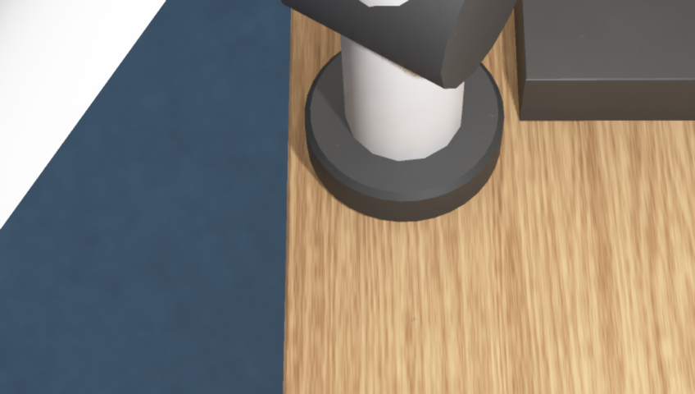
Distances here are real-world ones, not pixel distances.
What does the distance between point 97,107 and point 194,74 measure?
0.147m

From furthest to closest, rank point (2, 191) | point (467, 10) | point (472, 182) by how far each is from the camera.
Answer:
point (472, 182)
point (467, 10)
point (2, 191)

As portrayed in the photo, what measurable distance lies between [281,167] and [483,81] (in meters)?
1.070

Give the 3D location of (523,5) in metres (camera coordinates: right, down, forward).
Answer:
(0.112, -0.122, 0.892)

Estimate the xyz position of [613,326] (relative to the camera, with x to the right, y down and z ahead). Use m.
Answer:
(0.159, 0.077, 0.838)

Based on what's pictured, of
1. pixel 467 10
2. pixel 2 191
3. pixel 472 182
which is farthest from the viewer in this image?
pixel 472 182

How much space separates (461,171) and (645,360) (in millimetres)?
157

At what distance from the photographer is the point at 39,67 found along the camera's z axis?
1.379ft

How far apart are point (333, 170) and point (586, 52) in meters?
0.175

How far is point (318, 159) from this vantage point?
2.835 feet

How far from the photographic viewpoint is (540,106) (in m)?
0.892

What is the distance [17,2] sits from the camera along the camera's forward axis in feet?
1.362

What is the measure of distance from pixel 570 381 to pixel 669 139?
18.0 centimetres

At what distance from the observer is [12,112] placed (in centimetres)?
41.8

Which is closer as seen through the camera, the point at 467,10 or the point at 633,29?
the point at 467,10

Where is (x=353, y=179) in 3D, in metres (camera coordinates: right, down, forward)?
(0.004, -0.011, 0.852)

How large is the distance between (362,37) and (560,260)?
0.213 m

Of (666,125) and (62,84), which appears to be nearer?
(62,84)

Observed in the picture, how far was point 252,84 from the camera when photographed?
2005 millimetres

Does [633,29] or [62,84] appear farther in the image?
[633,29]

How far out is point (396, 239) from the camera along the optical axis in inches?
34.28

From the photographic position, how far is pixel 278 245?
1.880 m

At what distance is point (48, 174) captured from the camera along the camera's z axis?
6.377ft
